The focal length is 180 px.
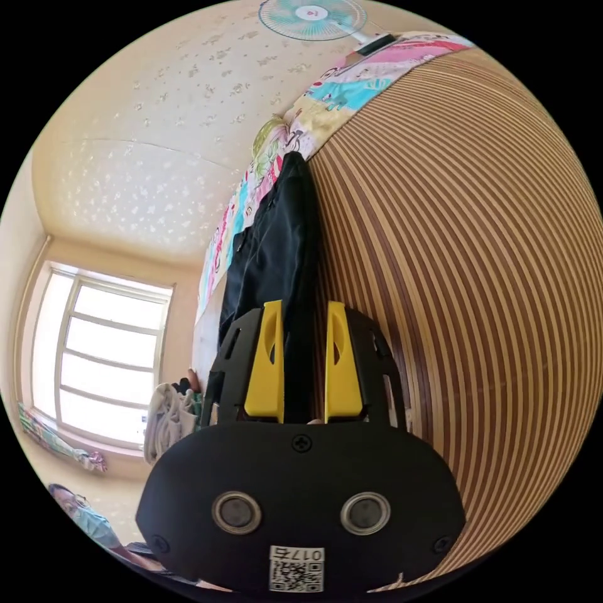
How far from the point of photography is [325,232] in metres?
0.188
